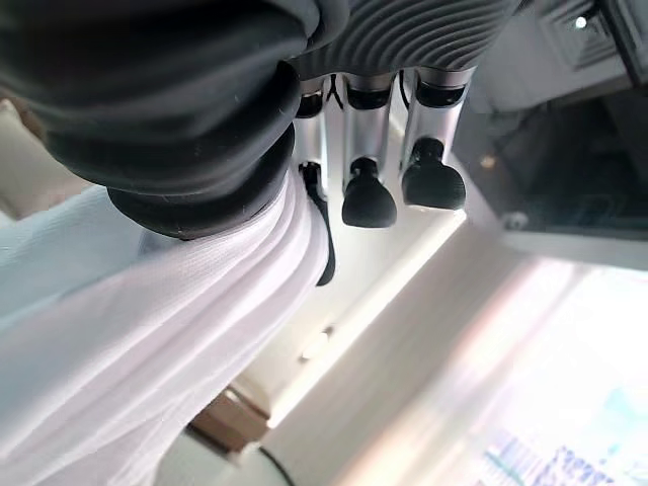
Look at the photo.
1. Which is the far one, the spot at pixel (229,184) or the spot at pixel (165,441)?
My answer is the spot at pixel (165,441).
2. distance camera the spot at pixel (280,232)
Maybe 9.5 cm.
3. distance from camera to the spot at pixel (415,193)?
Approximately 12.5 cm.
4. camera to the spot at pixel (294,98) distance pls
Looks like 7.3 cm.
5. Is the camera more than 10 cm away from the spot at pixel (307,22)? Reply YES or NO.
NO
